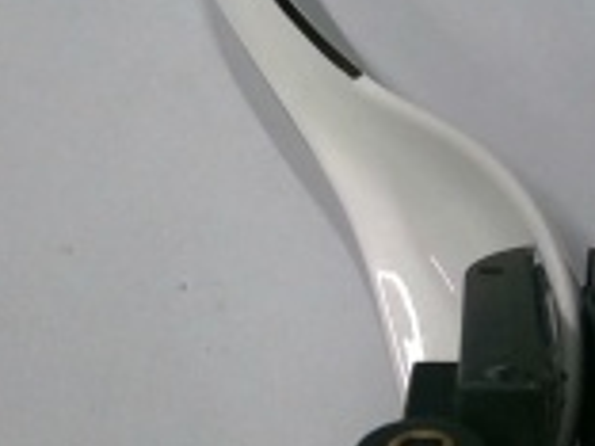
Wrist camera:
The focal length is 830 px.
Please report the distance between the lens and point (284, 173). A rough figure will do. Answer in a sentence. The distance between the lens and point (284, 173) is 15 cm.
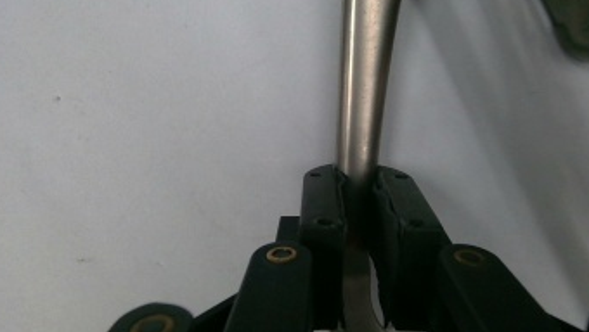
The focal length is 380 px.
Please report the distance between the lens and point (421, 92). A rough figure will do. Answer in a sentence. The distance between the lens and point (421, 92) is 10 cm.
